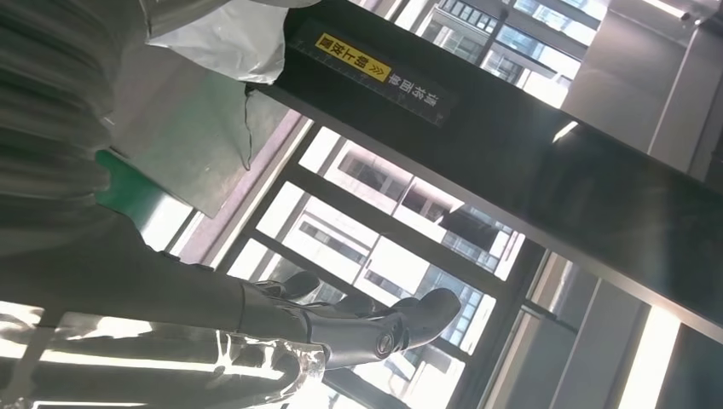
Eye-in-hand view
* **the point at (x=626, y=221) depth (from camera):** 39cm
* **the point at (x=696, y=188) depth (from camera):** 40cm
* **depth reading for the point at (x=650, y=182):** 40cm
